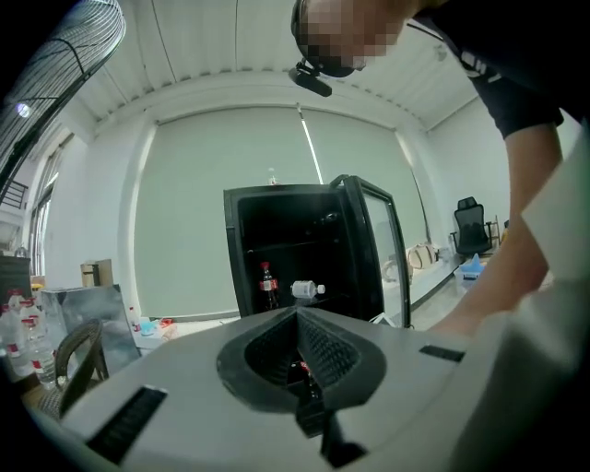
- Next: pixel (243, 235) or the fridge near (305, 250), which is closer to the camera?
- Pixel (243, 235).
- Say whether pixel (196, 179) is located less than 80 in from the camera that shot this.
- Yes.
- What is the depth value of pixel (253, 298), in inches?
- 14.3 in.
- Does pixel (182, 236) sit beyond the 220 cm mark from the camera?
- No.
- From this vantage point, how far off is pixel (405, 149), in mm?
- 1870 mm.
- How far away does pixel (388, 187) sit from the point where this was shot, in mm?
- 1618 mm.
